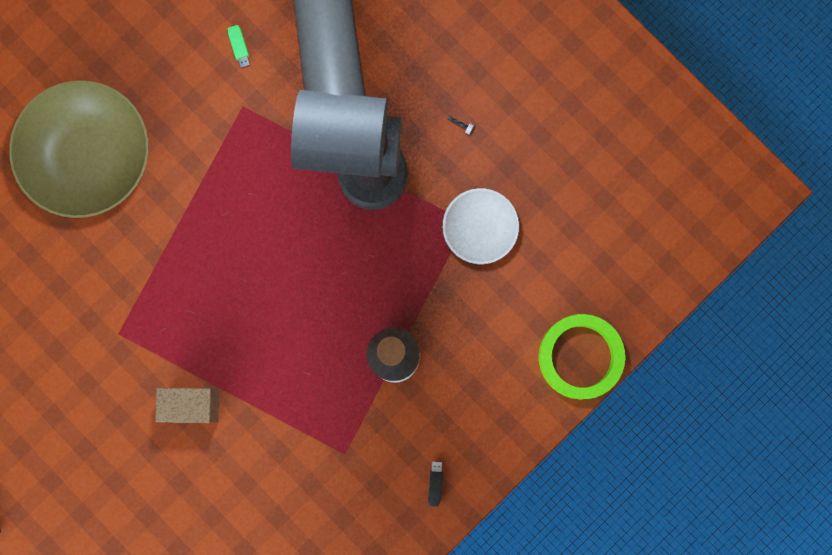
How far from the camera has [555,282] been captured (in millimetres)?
1555

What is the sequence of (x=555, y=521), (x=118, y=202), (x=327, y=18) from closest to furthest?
(x=327, y=18) → (x=118, y=202) → (x=555, y=521)

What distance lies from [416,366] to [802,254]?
3.765 feet

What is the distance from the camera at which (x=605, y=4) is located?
159.0cm

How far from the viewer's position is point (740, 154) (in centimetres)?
156.9

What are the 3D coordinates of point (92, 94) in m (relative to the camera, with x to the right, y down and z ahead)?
(-0.404, -0.229, 1.554)

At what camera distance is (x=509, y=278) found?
1.555m

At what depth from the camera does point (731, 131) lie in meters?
1.572

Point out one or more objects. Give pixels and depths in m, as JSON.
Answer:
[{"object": "USB stick", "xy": [238, 46], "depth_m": 1.578}, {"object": "box", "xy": [187, 405], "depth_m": 1.476}]

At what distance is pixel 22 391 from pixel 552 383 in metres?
0.654

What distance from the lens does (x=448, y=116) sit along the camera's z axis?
1.566m

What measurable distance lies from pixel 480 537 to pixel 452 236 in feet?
2.861

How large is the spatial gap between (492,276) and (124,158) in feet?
1.595

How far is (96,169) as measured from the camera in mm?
1568

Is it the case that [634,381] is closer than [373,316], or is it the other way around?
[373,316]

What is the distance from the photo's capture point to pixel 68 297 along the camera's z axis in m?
1.556

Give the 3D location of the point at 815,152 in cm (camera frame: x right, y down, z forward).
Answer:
(74.1, -23.2, 231.3)

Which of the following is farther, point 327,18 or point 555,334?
point 555,334
